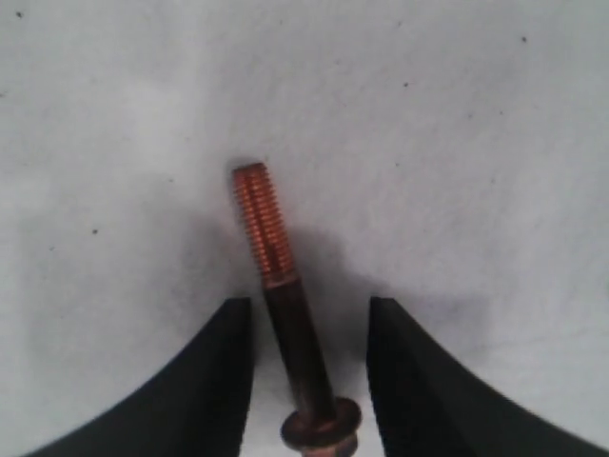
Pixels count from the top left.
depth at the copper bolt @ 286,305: 0.122 metres
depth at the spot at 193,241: 0.131 metres
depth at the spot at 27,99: 0.122 metres
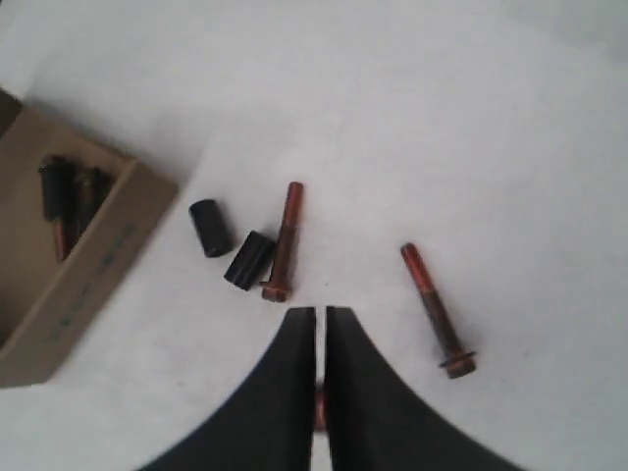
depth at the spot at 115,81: 0.354 metres
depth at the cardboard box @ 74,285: 0.279 metres
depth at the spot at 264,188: 0.316 metres
